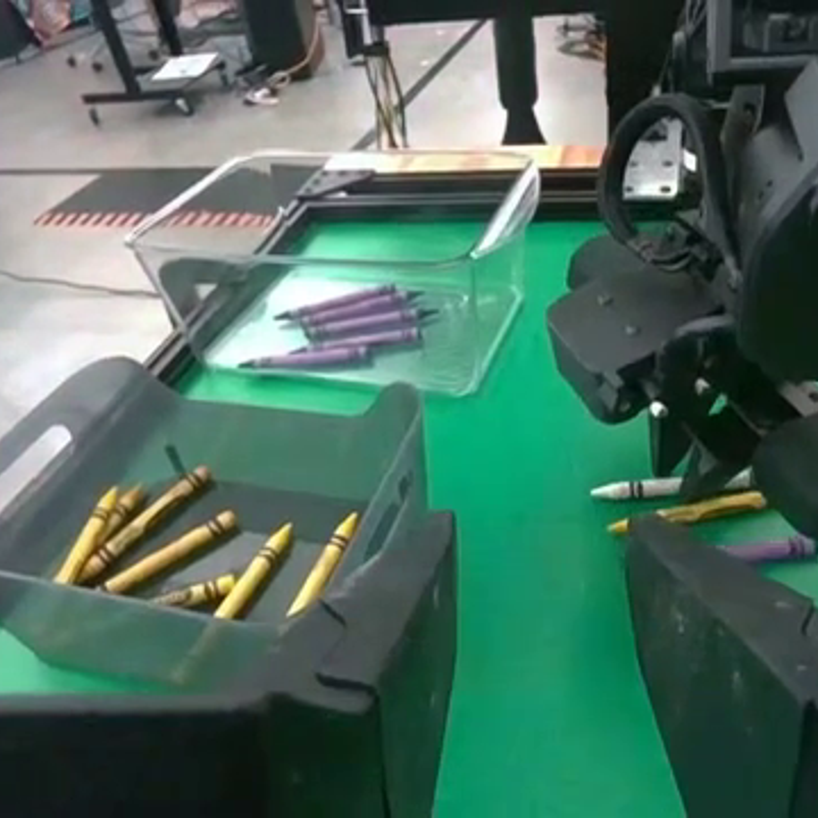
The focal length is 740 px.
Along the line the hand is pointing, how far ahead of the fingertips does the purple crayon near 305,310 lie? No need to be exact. about 38 cm
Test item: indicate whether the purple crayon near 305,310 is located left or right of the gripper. left
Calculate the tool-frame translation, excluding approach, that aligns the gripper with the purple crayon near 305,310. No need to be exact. 12 cm left, 5 cm down
